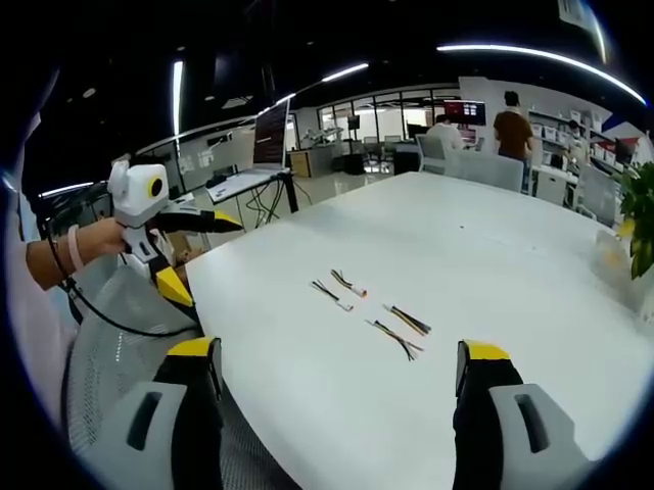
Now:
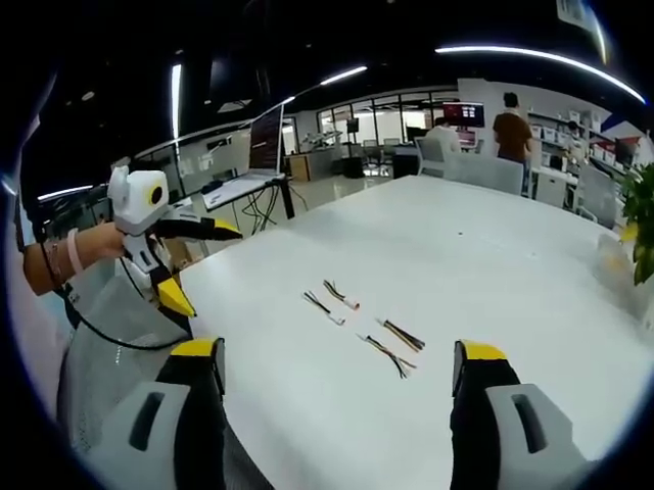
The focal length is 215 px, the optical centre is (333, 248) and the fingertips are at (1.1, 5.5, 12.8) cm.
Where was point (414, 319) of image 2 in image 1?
[419, 305]
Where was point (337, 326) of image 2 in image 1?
[345, 312]
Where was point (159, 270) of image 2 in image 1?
[158, 259]
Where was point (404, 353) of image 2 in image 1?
[411, 337]
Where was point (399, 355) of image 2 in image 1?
[406, 339]
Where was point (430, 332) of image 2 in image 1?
[436, 319]
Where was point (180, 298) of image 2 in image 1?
[180, 288]
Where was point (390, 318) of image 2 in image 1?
[396, 304]
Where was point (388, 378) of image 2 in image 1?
[394, 362]
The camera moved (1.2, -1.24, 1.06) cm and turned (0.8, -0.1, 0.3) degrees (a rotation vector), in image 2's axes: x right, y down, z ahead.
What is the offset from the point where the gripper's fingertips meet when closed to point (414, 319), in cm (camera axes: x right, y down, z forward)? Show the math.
Same point in image 1: (419, 305)
Lens distortion: too large to triangulate
Depth by eye: about 28.6 cm
Right of the camera: about 11.8 cm
Down from the camera: about 10.4 cm
From the fingertips = (right, down, depth) - fingertips = (11.8, 10.4, 28.6) - (1.1, 5.5, 12.8) = (10.7, 4.9, 15.8) cm
Between the fingers? no
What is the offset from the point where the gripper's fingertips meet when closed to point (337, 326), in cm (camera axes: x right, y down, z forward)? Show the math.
Same point in image 1: (345, 312)
Lens distortion: too large to triangulate
Depth by eye: about 29.9 cm
Right of the camera: about 0.6 cm
Down from the camera: about 11.4 cm
From the fingertips = (right, down, depth) - fingertips = (0.6, 11.4, 29.9) - (1.1, 5.5, 12.8) = (-0.5, 5.9, 17.1) cm
Between the fingers? no
